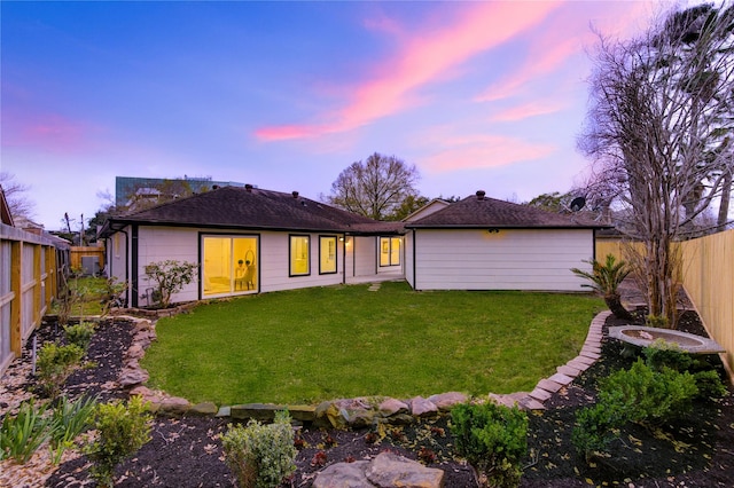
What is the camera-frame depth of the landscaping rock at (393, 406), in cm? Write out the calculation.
Edge pixels: (379, 410), (406, 404)
Real size across the view ≈ 25.5 cm
Size in the image = √((406 − 379)² + (410 − 404)²) = 28 px
Focal length ≈ 340 px
Depth = focal length × real size ÷ size in the image = 340 × 25.5 ÷ 28 = 309.6 cm
